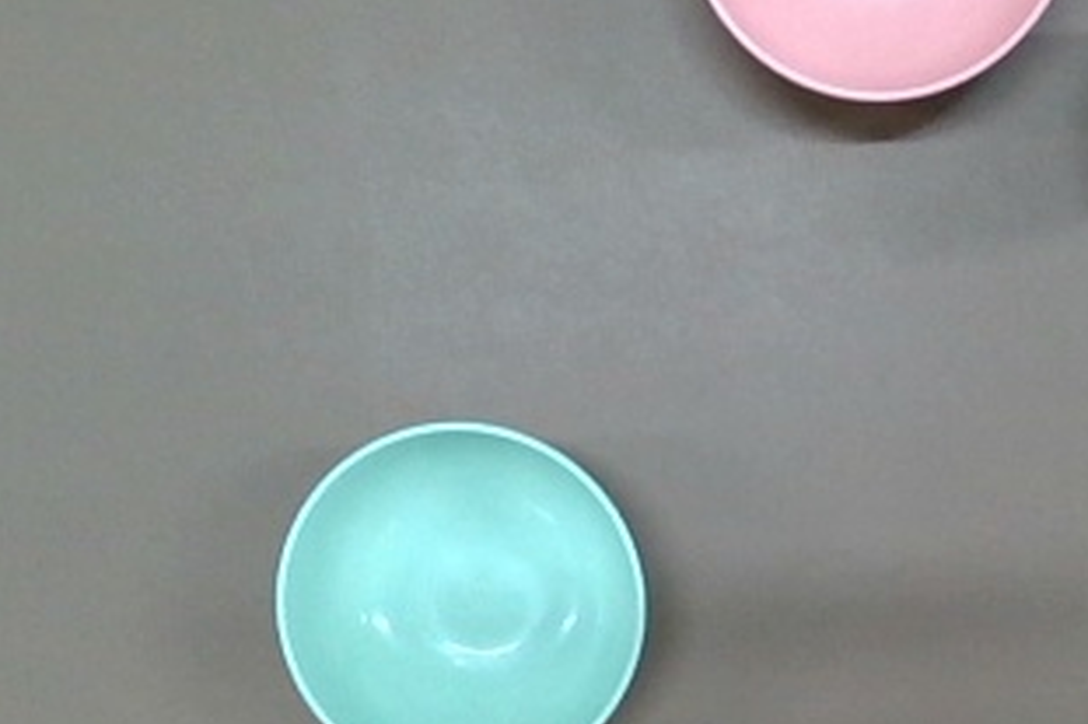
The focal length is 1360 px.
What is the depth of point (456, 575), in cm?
54.0
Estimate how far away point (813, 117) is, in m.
0.518
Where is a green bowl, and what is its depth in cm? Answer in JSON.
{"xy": [463, 585], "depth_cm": 54.0}
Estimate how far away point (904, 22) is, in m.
0.495
